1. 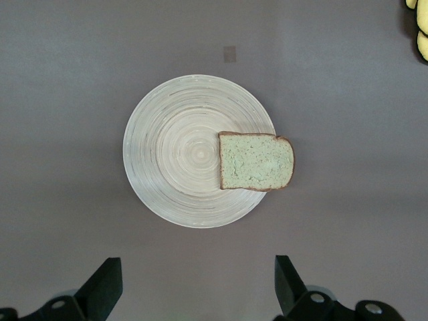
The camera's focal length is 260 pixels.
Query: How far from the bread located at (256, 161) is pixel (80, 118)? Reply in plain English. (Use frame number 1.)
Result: Taking depth into account, pixel (80, 118) and the bread located at (256, 161) are 362 mm apart.
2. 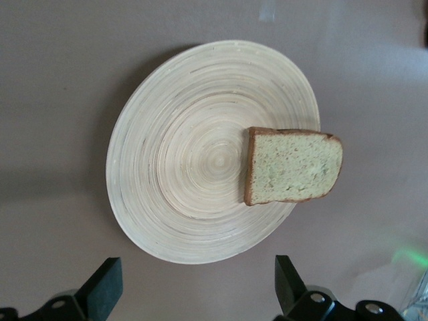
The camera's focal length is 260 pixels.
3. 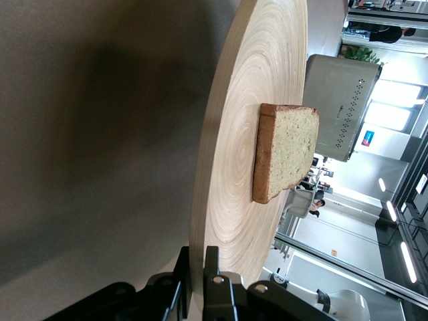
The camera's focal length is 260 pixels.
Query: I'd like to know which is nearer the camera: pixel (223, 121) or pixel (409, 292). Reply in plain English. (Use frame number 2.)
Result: Depth-wise, of pixel (223, 121) and pixel (409, 292), the nearer is pixel (223, 121).
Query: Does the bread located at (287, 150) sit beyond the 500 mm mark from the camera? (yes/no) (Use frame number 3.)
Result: No
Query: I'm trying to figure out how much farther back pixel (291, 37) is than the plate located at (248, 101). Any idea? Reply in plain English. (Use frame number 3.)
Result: Along the viewing axis, pixel (291, 37) lies beyond the plate located at (248, 101) by 39 mm.
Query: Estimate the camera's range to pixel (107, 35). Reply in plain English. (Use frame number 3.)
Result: The estimated depth of pixel (107, 35) from the camera is 145 mm.
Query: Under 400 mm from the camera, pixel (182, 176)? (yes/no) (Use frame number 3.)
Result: Yes
